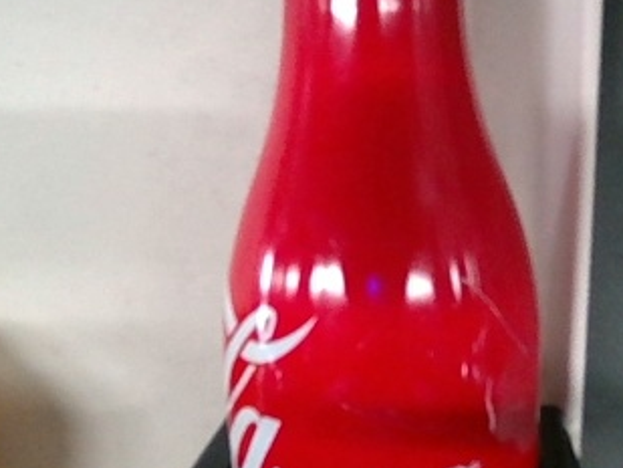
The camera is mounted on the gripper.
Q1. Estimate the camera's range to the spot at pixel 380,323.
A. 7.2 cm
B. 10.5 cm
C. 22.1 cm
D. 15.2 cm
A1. B.

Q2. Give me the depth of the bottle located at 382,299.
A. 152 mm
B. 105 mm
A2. B.

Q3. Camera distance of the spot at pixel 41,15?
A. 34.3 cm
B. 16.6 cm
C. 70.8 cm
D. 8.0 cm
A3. B.

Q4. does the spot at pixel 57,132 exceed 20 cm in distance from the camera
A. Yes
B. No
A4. B.

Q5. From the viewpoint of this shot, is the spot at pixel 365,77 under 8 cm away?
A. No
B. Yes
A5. A.

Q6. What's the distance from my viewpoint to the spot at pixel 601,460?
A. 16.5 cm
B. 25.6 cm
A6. A.

